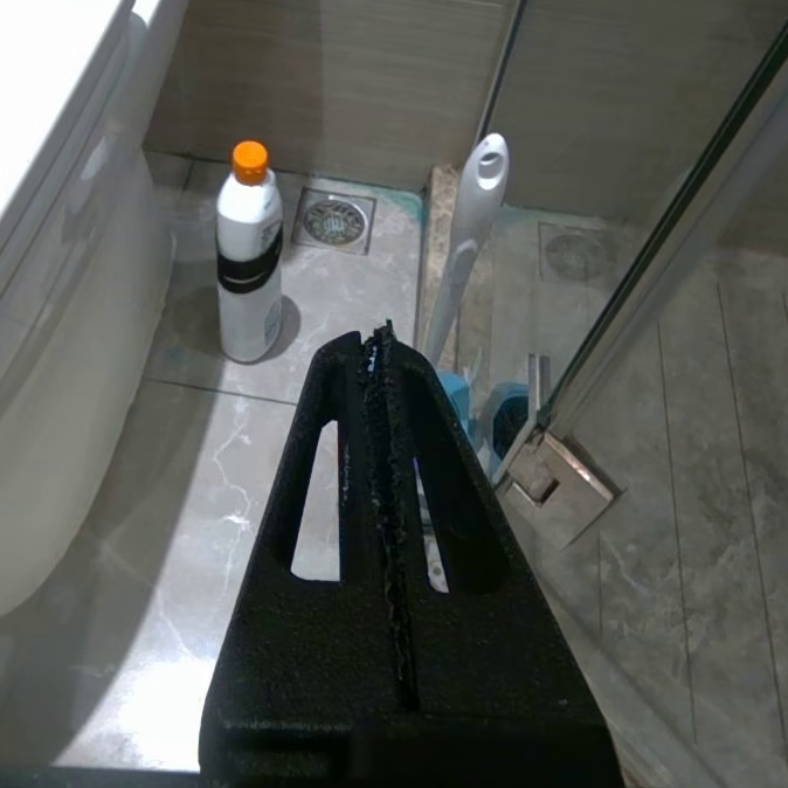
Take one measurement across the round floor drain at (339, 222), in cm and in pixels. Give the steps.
True size ~ 7.9 cm
Edge pixels: (305, 214), (365, 229)
Size in pixels = sqrt((365 - 305)**2 + (229 - 214)**2) = 62 px
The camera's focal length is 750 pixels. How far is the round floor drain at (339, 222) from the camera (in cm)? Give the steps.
Distance = focal length * true size / size in pixels = 750 * 7.9 / 62 = 95.6 cm
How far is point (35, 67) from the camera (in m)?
0.455
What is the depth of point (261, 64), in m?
0.870
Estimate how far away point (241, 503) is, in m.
0.760
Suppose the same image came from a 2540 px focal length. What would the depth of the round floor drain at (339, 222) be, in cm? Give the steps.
Distance = focal length * true size / size in pixels = 2540 * 7.9 / 62 = 323.6 cm
